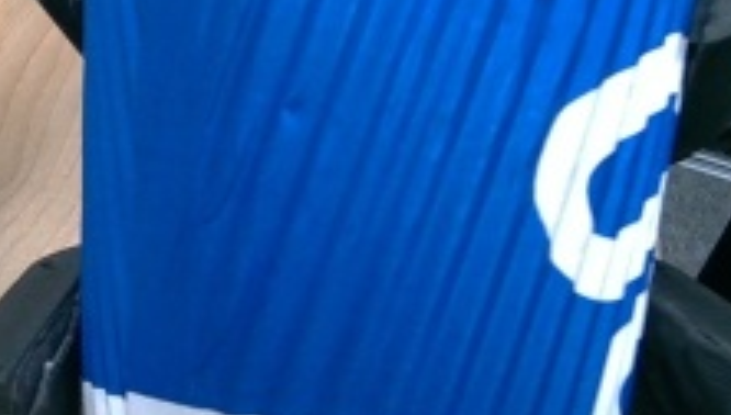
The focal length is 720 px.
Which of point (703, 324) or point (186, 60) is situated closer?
point (186, 60)

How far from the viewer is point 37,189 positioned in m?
0.230

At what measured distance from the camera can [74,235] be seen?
0.728ft

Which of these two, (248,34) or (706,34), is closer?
(248,34)

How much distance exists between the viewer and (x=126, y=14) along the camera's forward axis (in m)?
0.058

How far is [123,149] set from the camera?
5.9 centimetres

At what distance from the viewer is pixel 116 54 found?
59 mm

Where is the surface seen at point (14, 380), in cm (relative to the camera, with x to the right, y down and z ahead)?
(-3.3, 1.6, 6.2)

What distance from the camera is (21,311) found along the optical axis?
7.3 centimetres

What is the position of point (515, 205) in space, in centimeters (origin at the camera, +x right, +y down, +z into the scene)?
(1.2, 0.0, 5.9)

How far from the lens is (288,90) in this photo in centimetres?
5.6

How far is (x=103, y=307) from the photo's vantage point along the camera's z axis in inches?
2.46

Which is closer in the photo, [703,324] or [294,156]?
[294,156]

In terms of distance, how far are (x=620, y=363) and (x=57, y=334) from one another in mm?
56

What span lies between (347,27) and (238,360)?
0.092 feet

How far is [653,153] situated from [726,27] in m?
0.023

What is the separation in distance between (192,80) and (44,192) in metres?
0.198

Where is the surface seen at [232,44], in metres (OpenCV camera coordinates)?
(-0.011, -0.013, 0.055)

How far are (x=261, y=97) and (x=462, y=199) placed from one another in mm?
18

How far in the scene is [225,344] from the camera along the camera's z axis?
0.058 meters

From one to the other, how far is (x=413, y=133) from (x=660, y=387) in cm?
4.8
